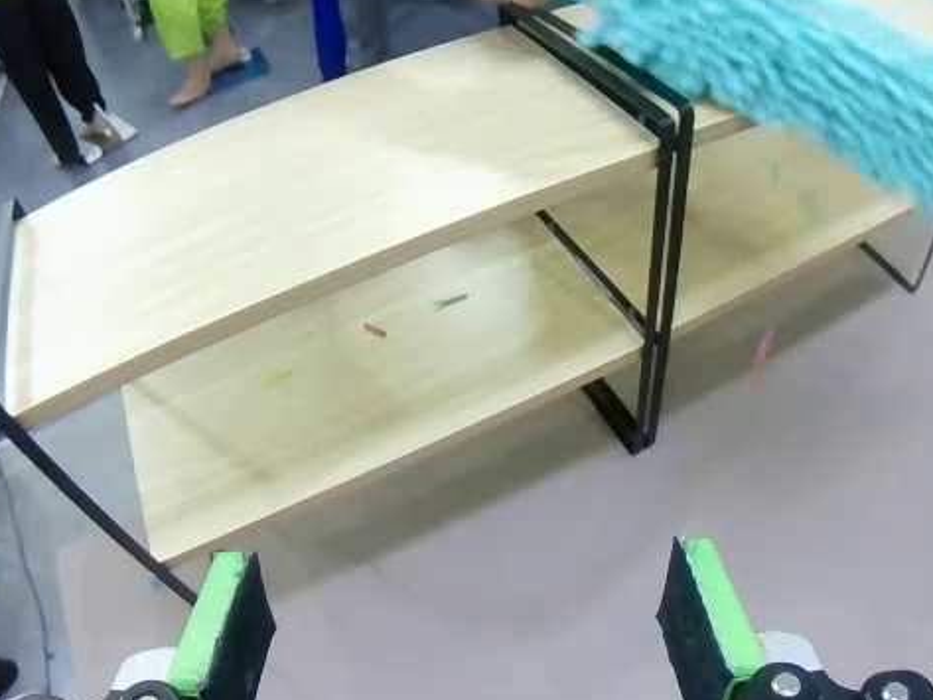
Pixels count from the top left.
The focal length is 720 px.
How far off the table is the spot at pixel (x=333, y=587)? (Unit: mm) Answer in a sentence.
Measured up from the table, the spot at pixel (x=333, y=587) is at 0 mm.
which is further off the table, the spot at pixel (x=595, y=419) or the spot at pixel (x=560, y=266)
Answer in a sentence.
The one that's higher is the spot at pixel (x=560, y=266).
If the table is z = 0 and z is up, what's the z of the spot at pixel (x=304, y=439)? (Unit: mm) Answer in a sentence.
The spot at pixel (x=304, y=439) is 156 mm above the table.
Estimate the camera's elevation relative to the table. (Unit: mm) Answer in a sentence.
The lens's height over the table is 585 mm.
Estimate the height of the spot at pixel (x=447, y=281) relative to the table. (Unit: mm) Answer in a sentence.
Measured up from the table, the spot at pixel (x=447, y=281) is at 155 mm.
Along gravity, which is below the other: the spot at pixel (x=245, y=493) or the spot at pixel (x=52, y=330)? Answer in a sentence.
The one that's lower is the spot at pixel (x=245, y=493).
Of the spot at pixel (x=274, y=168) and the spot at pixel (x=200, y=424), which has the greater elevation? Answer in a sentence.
Of the spot at pixel (x=274, y=168) and the spot at pixel (x=200, y=424), the spot at pixel (x=274, y=168) is higher.
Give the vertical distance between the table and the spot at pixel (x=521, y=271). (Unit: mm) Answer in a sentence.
Relative to the table, the height of the spot at pixel (x=521, y=271) is 154 mm.
